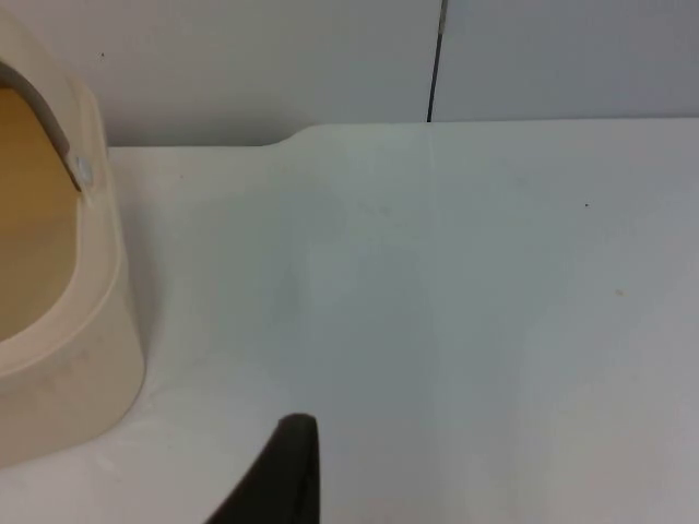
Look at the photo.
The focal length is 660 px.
Tell me whether the spot at (638, 277) is closer to the camera than the rounded step located at (289, 135).
=> yes
Could you figure out which of the spot at (623, 66) and the spot at (238, 445) is farther away?
=> spot at (623, 66)
If I'm looking through this camera, how far away is the spot at (286, 108) (centimetres)?
=> 63.2
The spot at (585, 185) — depth (centimetres)?
=> 60.0
Find the depth of the spot at (48, 266). (in centimetres)
=> 36.3
Distance of the spot at (110, 294) from camera < 90 cm?
=> yes
Please give distance of the rounded step located at (289, 135) from the spot at (110, 294). (in centimetres)
=> 33.9
